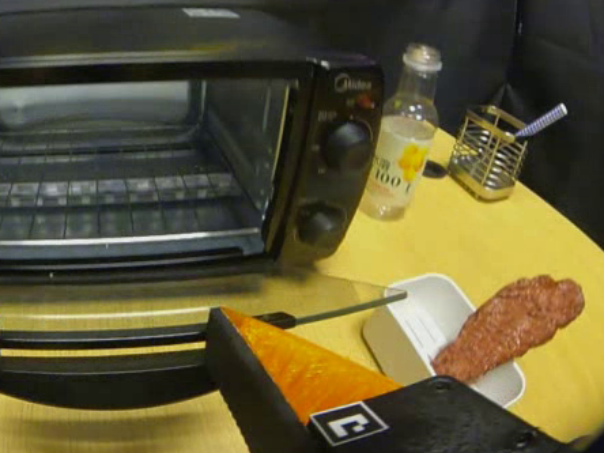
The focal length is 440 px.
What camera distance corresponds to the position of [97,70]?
18.0 cm

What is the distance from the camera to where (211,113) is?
408mm

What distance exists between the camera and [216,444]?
0.750ft

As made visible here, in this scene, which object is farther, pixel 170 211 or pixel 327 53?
pixel 170 211

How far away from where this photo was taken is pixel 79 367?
0.438ft

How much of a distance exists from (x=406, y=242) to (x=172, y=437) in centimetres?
29.2

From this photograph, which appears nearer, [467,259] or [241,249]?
[241,249]

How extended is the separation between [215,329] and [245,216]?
20.1 cm

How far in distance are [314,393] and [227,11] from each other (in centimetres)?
36.7

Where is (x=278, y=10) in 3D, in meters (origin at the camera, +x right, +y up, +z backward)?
(-0.011, 0.349, -0.568)

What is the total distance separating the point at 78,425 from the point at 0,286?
12.4 centimetres

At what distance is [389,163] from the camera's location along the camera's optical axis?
0.414 meters

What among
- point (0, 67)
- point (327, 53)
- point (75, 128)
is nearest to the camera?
point (0, 67)

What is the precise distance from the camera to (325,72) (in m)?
0.236

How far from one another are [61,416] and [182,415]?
71 mm

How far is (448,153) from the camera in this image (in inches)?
24.79

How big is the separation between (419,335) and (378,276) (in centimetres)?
8.0

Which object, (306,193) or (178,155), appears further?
(178,155)

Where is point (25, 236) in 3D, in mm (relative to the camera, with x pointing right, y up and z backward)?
(-195, -14, -267)

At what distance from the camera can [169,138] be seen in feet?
1.373

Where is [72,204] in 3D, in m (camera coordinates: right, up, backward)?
(-0.178, 0.016, -0.307)

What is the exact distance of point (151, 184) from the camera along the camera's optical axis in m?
0.351

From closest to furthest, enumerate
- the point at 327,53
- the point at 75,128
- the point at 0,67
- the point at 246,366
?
the point at 246,366 → the point at 0,67 → the point at 327,53 → the point at 75,128
